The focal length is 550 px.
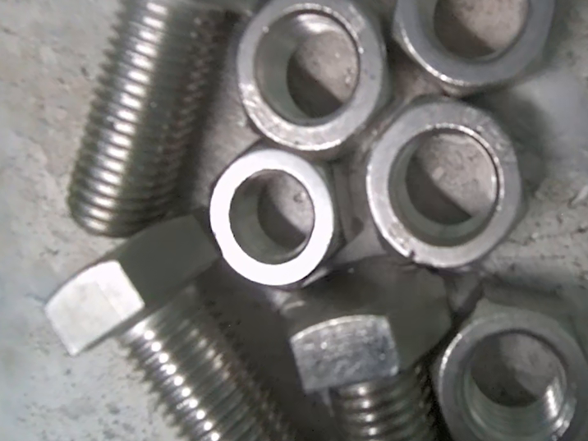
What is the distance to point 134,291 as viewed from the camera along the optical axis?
0.284 ft

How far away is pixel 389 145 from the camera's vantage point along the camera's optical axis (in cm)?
8.2

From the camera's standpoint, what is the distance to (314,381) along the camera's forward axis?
0.084 m

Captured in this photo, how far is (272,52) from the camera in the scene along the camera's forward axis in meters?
0.090

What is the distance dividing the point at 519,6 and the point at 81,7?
0.263 ft

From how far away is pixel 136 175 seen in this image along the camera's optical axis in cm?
9.5

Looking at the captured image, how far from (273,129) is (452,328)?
41 mm

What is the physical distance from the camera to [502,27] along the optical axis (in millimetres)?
84

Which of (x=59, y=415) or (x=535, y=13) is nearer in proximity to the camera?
(x=535, y=13)

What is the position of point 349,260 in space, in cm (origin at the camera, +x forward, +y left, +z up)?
(9.8, -1.1, -0.6)

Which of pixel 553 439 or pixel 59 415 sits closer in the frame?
pixel 553 439

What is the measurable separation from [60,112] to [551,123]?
0.297 ft

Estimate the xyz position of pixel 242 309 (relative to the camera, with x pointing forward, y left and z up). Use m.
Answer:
(0.107, 0.008, -0.015)

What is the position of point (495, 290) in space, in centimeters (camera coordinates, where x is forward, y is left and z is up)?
(9.0, -3.4, -1.1)

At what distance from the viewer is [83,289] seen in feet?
0.293

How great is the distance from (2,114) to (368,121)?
0.075 m

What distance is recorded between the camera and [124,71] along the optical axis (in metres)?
0.092

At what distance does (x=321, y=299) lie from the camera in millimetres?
89

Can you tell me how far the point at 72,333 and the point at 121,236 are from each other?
0.015 m
